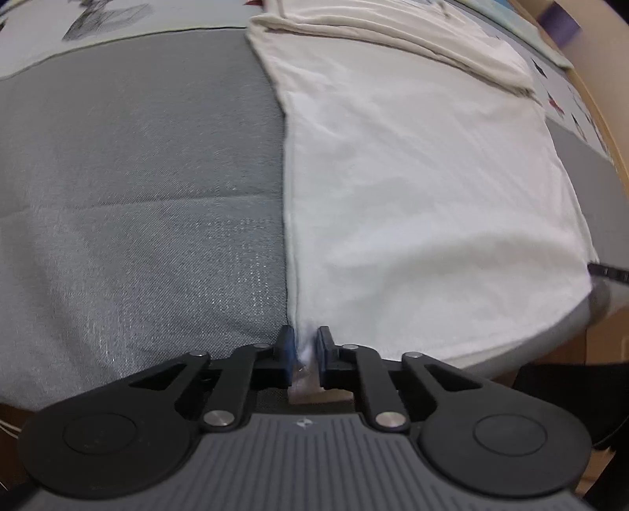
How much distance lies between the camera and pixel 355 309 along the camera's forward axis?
18.1cm

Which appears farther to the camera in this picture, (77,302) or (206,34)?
(206,34)

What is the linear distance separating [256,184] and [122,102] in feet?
0.464

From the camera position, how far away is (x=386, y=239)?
196mm

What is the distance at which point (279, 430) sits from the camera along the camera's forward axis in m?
0.057

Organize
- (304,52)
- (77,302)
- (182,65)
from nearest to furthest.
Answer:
(77,302) → (182,65) → (304,52)

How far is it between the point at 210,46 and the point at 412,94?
0.203 meters

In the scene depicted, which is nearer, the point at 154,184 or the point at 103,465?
the point at 103,465

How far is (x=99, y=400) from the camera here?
2.19 inches

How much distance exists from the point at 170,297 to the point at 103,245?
0.059m

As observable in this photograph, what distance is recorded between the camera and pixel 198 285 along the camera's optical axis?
0.167 m

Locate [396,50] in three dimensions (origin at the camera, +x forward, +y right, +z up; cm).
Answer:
(26.0, 10.2, 24.3)

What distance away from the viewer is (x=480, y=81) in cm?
30.0

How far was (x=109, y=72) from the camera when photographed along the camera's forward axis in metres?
0.179

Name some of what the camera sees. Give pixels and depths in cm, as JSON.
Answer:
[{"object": "grey fabric mat", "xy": [137, 177], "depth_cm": 17.0}]

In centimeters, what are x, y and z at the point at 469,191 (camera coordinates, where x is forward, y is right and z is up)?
(22.7, 14.4, 6.3)

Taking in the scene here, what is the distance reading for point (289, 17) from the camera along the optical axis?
226mm

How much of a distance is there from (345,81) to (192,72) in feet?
0.447
